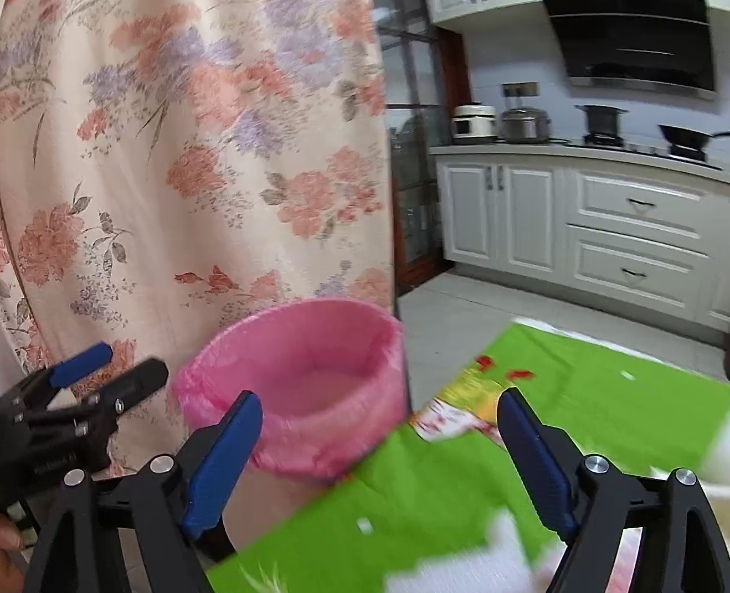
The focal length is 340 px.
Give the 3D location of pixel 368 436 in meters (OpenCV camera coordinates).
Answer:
(0.002, 0.123, 0.282)

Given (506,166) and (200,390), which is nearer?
(200,390)

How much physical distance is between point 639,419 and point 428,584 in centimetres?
26.3

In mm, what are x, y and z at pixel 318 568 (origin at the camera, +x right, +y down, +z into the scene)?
(-38, 204, 195)

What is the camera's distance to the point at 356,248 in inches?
24.40

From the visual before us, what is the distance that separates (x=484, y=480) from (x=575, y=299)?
161.5cm

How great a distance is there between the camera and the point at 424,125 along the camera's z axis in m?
1.97

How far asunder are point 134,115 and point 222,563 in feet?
1.69

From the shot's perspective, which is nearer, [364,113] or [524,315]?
[364,113]

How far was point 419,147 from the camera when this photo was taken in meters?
2.00

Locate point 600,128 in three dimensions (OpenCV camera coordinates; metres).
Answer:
(1.132, -0.834, 1.224)

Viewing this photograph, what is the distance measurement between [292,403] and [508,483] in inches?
12.44

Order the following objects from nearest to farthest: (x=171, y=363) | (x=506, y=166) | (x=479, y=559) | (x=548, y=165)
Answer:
(x=479, y=559), (x=171, y=363), (x=548, y=165), (x=506, y=166)

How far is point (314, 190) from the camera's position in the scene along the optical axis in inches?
21.14

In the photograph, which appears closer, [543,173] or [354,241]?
[354,241]

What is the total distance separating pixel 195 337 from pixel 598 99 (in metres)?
2.14

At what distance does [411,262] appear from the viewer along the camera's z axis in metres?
2.13

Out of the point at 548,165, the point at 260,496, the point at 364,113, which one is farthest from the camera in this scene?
the point at 548,165

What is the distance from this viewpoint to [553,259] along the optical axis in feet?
4.96

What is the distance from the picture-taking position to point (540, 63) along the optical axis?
4.924 feet

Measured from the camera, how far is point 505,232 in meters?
1.67

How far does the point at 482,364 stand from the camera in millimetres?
381

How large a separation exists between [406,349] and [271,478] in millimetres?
1251
